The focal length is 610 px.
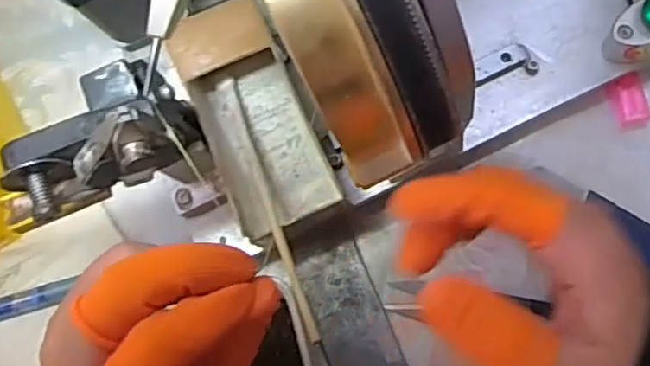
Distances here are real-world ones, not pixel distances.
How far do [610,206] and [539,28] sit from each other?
111mm

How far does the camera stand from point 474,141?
333mm

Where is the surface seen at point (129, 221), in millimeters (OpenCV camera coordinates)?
(-110, 21, 392)

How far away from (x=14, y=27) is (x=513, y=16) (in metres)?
0.32

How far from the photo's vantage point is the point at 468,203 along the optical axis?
192mm

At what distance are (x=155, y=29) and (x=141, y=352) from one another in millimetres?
107

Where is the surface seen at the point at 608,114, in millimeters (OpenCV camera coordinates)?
(168, -40, 337)

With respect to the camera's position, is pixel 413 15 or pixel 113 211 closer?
pixel 413 15

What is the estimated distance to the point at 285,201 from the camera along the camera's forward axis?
34.5cm

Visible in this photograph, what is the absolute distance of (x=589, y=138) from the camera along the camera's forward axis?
13.25 inches

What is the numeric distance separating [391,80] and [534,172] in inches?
7.51

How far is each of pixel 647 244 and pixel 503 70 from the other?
12.6cm

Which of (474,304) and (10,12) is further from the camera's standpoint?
(10,12)

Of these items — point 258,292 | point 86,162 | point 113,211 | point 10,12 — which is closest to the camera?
point 258,292

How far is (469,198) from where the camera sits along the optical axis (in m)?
0.19

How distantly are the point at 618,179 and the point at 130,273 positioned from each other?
26.0 centimetres

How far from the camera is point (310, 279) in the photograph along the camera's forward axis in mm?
357

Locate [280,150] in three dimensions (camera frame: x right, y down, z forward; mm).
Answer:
(-22, -19, 355)

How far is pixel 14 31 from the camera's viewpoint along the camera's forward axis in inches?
17.10

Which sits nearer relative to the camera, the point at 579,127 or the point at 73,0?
the point at 73,0

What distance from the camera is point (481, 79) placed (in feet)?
1.09

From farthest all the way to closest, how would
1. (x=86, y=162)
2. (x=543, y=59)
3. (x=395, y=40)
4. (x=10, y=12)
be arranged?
1. (x=10, y=12)
2. (x=543, y=59)
3. (x=86, y=162)
4. (x=395, y=40)

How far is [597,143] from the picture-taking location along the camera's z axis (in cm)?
33.5
